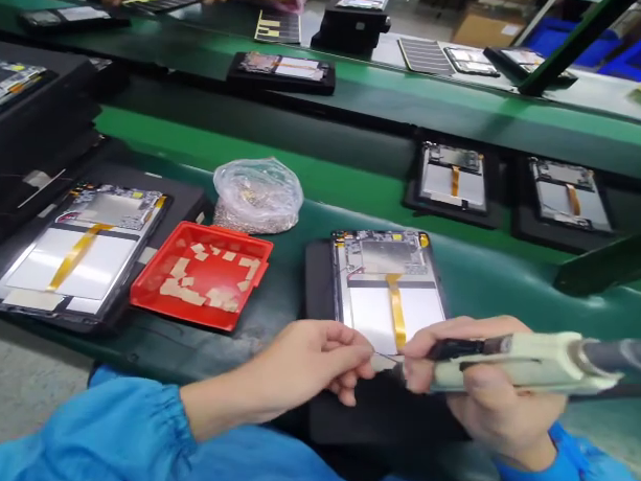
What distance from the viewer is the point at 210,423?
23.3 centimetres

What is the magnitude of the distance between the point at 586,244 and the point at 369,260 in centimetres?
39.0

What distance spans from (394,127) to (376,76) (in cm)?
25.0

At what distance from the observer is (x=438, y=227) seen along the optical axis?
539mm

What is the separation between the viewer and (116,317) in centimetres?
34.2

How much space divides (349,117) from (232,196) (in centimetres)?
41.2

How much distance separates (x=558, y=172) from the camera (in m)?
0.646

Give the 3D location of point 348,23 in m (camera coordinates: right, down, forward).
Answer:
(0.071, -0.740, 0.797)

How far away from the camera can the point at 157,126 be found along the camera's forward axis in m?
0.527

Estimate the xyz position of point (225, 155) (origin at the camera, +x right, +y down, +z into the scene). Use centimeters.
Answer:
(-16.4, -19.4, 54.1)

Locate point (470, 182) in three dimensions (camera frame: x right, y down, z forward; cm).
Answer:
(25.7, -13.6, 59.5)

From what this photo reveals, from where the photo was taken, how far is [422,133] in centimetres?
68.6

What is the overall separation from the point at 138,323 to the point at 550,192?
0.691 meters

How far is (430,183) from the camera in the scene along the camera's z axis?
1.891ft

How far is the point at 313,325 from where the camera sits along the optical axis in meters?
0.293

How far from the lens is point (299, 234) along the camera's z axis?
1.592ft
